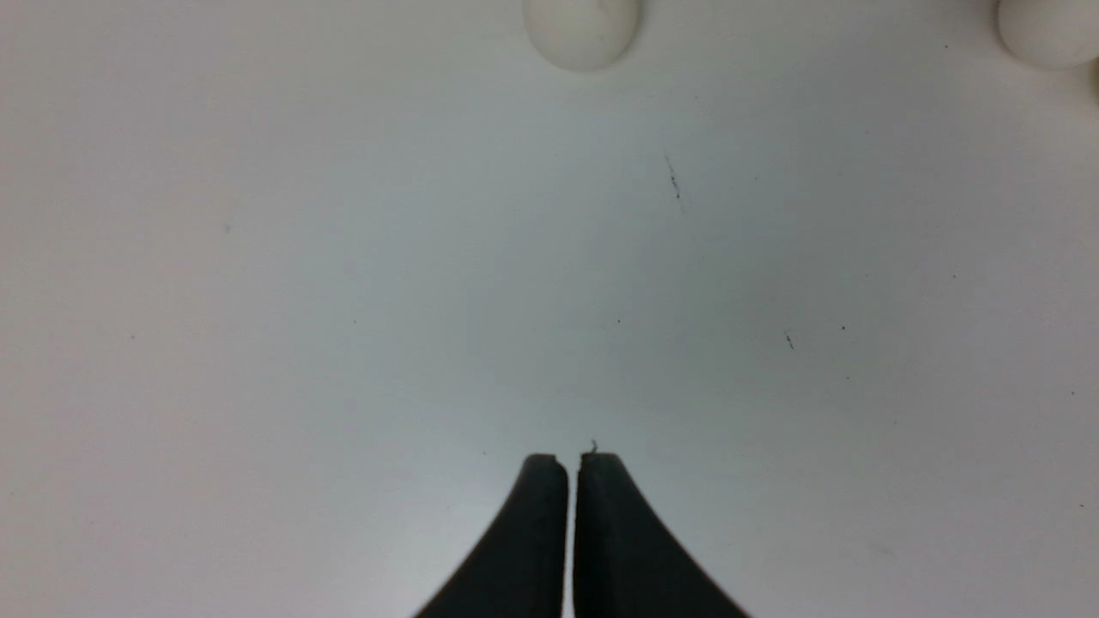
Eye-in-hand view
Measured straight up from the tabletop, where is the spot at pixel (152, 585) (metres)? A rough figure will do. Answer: approximately 0.00 m
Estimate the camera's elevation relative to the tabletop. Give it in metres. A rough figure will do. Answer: approximately 0.28 m
